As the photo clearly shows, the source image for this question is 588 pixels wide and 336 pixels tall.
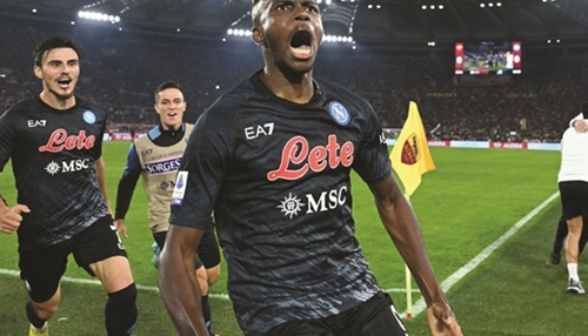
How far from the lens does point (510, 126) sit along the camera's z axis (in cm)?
5559

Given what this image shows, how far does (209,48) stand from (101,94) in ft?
43.0

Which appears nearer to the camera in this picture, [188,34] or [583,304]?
[583,304]

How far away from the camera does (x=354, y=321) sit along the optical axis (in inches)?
103

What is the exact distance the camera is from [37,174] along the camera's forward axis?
4863mm

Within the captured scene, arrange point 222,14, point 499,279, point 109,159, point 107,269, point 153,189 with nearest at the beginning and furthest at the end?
point 107,269
point 153,189
point 499,279
point 109,159
point 222,14

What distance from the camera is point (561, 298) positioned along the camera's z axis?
7063 mm

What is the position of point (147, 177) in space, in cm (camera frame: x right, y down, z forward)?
(-134, 9, 600)

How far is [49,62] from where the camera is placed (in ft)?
15.9

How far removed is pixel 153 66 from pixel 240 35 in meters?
8.04

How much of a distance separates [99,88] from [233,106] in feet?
169

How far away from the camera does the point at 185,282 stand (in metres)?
2.31

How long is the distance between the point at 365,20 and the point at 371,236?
4876cm

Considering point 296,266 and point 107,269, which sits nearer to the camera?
point 296,266

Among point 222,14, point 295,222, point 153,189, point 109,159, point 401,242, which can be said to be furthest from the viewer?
point 222,14

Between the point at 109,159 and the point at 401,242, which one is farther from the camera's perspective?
the point at 109,159

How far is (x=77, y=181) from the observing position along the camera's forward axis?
16.4 feet

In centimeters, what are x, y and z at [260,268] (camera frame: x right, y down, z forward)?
(-13, 39, 256)

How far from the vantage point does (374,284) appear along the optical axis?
2.83 m

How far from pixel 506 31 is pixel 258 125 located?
58065mm

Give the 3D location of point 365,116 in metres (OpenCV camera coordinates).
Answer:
(0.31, -0.22, 2.86)

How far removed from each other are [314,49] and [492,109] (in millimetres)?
58311

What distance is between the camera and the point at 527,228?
11.9 m
